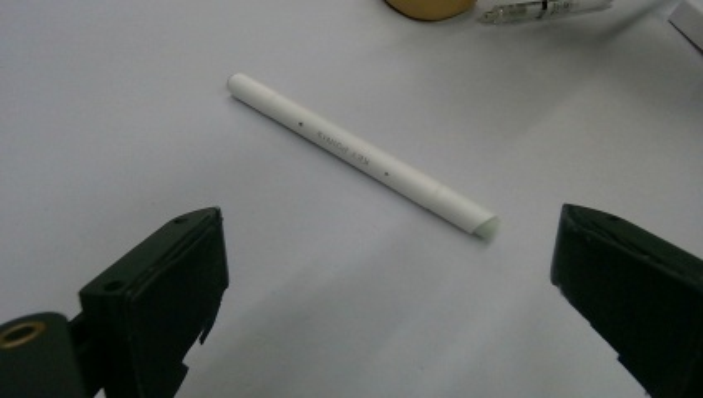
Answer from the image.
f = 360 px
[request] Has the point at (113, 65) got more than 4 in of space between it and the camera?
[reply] yes
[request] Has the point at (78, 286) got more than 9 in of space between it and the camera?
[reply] no
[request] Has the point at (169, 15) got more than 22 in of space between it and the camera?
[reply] no
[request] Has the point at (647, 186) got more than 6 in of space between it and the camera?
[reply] yes
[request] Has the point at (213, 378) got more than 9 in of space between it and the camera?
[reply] no
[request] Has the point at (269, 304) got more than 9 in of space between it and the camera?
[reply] no
